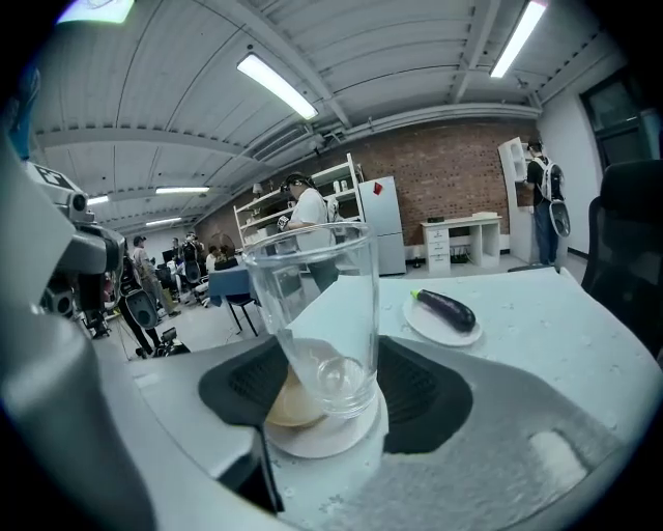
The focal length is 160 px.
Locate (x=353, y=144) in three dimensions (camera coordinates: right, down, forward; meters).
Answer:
(0.425, -2.147, 2.571)

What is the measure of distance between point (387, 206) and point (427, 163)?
1.203m

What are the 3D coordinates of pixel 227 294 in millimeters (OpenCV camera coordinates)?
(-999, 345, 1326)

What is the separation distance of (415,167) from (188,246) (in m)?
4.702

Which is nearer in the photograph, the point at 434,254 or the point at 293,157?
the point at 434,254

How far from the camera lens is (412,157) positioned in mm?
2247

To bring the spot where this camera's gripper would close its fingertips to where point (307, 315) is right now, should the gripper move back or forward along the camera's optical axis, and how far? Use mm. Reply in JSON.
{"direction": "back", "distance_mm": 43}

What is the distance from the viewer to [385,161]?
2.442m

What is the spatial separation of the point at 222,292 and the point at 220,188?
12.815ft

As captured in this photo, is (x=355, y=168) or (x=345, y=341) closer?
(x=345, y=341)

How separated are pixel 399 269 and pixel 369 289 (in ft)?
8.104

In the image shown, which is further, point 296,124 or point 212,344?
point 296,124

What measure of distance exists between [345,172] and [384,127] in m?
1.030

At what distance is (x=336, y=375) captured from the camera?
7.0 cm

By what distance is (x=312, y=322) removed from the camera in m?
0.064

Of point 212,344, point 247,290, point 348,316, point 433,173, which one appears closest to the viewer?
point 348,316

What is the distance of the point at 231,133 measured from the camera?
1.893m

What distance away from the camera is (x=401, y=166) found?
7.765 ft

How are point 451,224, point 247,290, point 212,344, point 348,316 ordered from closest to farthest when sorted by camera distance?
point 348,316, point 247,290, point 212,344, point 451,224

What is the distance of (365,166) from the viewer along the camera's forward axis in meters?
2.607

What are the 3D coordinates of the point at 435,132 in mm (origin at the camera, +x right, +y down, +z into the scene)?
(1794, -2167, 1953)

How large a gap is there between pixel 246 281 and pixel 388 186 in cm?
211.5

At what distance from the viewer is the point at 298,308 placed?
6.2 cm

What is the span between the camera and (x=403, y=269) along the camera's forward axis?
227.4 centimetres

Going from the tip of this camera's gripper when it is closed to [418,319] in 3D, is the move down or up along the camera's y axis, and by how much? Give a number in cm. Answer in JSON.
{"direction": "down", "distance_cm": 6.8}

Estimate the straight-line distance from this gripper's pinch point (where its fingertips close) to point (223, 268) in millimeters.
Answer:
1783

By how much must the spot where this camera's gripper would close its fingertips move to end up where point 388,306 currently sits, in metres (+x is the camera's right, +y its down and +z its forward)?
(0.145, 0.062, 0.246)
